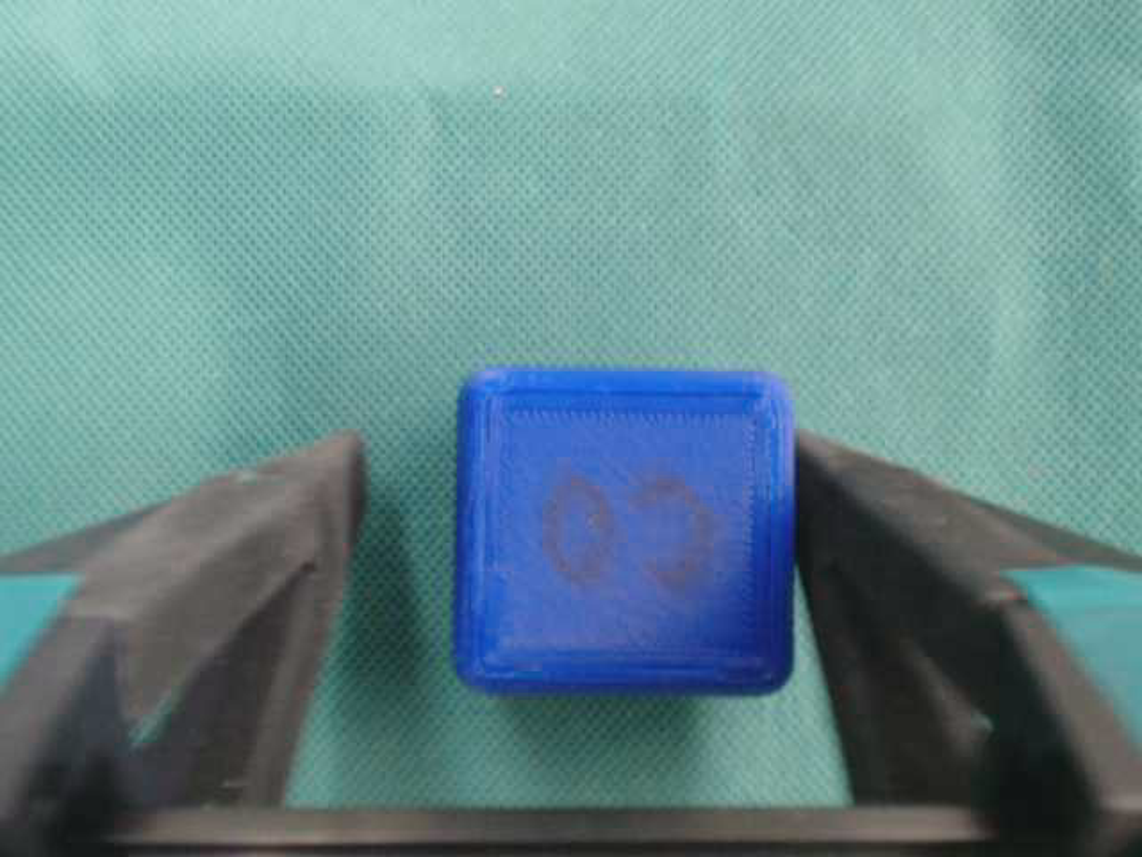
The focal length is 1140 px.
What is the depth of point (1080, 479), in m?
0.176
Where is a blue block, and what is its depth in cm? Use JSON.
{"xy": [625, 500], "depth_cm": 13.9}
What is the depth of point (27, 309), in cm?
17.7
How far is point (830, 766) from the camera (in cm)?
17.3
